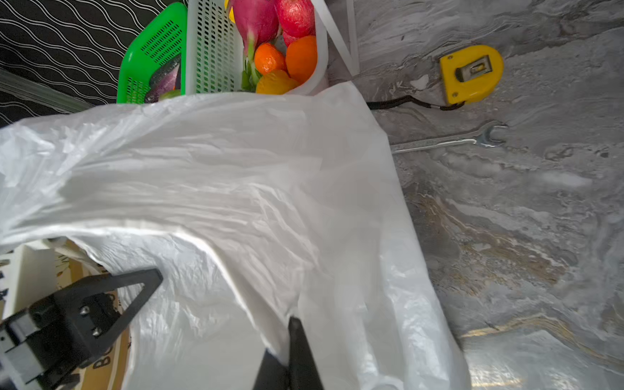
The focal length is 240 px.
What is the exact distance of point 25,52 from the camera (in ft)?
1.663

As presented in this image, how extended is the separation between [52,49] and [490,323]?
0.969 m

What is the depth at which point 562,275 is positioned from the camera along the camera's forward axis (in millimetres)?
254

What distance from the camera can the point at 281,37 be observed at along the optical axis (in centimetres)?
41.5

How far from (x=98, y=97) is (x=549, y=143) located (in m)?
1.012

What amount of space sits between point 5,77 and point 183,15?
1.717 feet

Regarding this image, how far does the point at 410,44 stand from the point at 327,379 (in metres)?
0.382

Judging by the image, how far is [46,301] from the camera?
0.577 ft

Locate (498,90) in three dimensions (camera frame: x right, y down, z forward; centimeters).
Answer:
(21.0, -11.2, 29.6)

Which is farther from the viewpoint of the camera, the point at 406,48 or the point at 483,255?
the point at 406,48

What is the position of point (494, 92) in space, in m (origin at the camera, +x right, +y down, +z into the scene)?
(0.206, -0.111, 0.298)

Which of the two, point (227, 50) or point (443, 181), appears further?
point (227, 50)

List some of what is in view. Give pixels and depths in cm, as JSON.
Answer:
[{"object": "wrench", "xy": [446, 140], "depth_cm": 31.1}, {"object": "yellow tape measure", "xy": [472, 73], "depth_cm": 28.8}]

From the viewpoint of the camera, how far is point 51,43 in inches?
19.94

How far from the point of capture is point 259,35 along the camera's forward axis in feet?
1.223

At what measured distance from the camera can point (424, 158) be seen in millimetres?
319

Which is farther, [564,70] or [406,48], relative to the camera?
[406,48]

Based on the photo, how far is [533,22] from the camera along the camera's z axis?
0.955 feet
